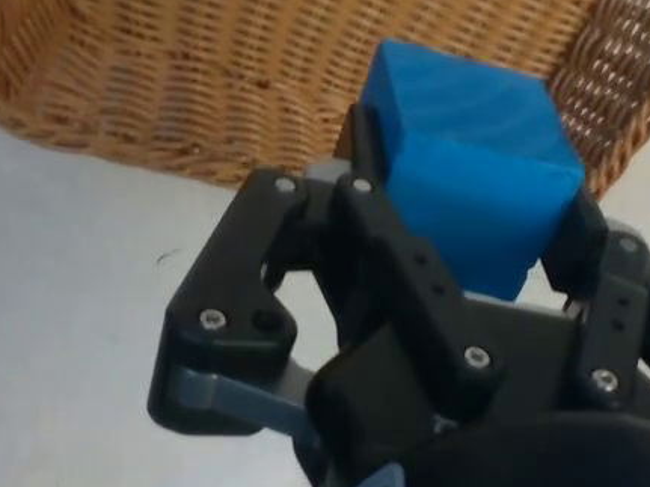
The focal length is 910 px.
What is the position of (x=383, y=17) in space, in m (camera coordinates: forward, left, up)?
(0.430, -0.027, 0.104)

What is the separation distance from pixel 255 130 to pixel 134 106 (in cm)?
5.5

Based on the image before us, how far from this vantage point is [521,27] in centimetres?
44.5

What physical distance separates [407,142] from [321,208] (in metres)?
0.024

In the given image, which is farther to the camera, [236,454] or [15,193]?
[236,454]

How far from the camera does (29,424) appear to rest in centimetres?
57.7

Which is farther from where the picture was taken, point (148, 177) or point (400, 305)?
point (148, 177)

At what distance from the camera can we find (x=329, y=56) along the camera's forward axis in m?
0.439

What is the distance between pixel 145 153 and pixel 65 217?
4.17 inches

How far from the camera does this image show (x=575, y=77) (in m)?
0.458

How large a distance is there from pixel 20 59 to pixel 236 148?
0.096 meters

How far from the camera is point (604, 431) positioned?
0.115 m

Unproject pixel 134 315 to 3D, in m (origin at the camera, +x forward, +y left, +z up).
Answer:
(0.535, 0.111, -0.042)

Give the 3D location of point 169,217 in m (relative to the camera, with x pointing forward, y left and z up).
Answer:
(0.497, 0.083, 0.014)

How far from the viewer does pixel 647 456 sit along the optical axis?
0.113 metres

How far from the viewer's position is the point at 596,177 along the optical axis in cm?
44.3

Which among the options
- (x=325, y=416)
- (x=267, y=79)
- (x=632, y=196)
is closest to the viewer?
(x=325, y=416)

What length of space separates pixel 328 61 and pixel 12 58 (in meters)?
0.141

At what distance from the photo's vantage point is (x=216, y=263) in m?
0.163

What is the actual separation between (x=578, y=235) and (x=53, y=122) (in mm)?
259

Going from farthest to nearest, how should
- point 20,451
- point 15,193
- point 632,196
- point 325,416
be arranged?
point 20,451 → point 632,196 → point 15,193 → point 325,416

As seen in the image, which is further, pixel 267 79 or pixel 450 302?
pixel 267 79

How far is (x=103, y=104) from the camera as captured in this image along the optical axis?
1.326ft
